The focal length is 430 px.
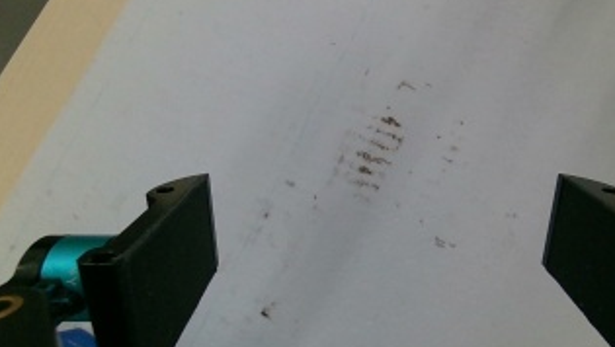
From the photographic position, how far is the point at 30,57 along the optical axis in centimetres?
42.9

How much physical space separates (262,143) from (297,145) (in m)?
0.029

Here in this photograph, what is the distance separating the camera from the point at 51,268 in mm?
80

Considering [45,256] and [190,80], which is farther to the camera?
[190,80]

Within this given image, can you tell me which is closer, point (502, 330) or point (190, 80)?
point (502, 330)

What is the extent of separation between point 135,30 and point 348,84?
0.199 meters

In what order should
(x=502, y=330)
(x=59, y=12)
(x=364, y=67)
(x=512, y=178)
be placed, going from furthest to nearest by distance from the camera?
1. (x=59, y=12)
2. (x=364, y=67)
3. (x=512, y=178)
4. (x=502, y=330)

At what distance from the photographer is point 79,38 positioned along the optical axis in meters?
0.424

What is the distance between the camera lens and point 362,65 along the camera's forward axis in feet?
1.167

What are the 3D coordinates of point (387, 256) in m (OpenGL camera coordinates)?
(0.062, -0.064, -0.321)

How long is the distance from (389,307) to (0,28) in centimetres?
137.9

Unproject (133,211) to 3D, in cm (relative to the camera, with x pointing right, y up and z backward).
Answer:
(-14.2, -3.2, -36.1)

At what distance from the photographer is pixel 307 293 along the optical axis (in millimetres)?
325

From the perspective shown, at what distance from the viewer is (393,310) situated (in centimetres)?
31.3

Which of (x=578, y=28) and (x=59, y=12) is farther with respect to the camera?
(x=59, y=12)

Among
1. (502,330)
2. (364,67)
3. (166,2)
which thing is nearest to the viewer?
(502,330)

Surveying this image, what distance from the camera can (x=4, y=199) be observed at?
394 mm

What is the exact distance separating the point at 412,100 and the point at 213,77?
17.0 centimetres

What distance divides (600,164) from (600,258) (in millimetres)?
280

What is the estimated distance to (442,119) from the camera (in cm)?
33.6

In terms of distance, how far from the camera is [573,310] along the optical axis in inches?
11.49

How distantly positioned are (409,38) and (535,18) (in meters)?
0.106

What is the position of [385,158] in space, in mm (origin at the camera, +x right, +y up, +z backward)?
(63, 12, -337)
